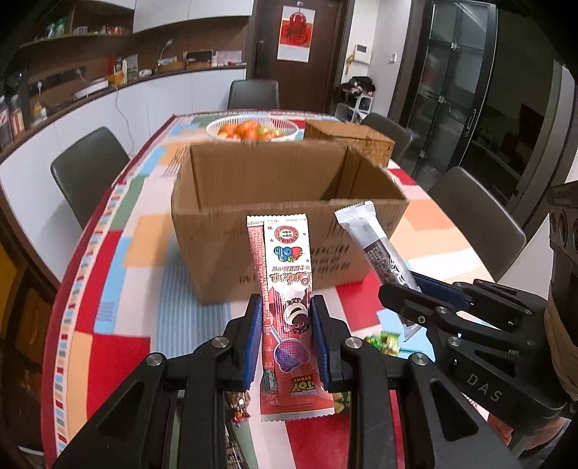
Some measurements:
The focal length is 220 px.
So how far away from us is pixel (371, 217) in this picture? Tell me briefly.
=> Estimated at 15.5 centimeters.
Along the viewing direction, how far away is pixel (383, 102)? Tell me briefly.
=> Maybe 163.6 centimeters.
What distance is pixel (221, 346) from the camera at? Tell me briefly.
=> It's about 7.6 centimeters away.
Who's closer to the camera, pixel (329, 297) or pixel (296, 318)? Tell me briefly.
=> pixel (296, 318)
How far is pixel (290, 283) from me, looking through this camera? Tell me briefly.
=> Pixel (290, 283) sits about 12.4 centimeters away.
